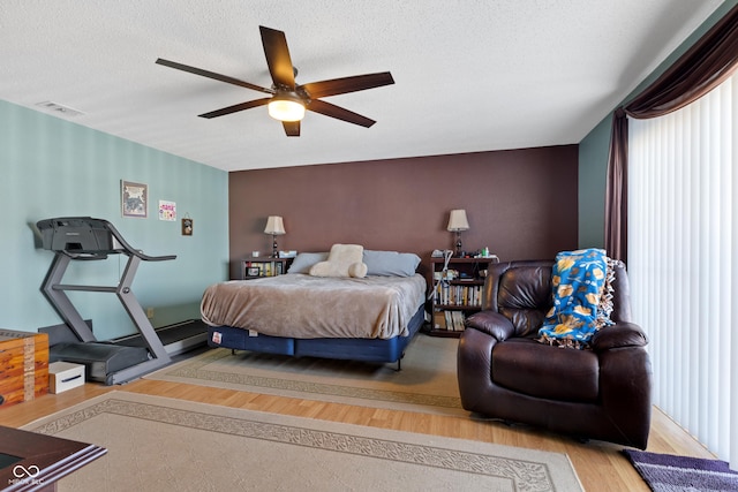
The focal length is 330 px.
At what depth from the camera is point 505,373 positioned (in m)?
1.96

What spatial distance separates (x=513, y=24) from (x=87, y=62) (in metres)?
2.72

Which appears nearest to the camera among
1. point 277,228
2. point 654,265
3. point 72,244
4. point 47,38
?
point 47,38

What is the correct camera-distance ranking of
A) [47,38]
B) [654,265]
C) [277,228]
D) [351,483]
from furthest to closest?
[277,228], [654,265], [47,38], [351,483]

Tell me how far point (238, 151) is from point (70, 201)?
178cm

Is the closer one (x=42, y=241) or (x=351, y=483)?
(x=351, y=483)

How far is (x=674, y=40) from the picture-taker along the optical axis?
6.43 ft

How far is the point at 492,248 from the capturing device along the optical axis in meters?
4.37

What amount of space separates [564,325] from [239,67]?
278 centimetres

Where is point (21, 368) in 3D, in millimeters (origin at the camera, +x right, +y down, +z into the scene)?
(-2443, 859, 2326)

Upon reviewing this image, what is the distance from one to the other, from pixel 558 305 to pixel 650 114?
1.38 meters

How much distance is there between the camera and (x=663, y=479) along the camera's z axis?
5.06 ft

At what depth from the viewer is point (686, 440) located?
1.87 m

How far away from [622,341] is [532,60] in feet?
5.96

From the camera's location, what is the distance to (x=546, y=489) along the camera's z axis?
1502mm

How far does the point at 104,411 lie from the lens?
2.18 m

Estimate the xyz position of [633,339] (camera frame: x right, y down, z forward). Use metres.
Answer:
(1.42, 0.50, 1.78)

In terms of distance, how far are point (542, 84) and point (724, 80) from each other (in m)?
1.10

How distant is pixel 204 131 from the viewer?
3.53 m

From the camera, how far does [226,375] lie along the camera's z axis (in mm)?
2859

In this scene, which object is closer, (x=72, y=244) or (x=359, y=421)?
(x=359, y=421)

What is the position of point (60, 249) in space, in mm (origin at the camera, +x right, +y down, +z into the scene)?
(-2574, 29, 2762)
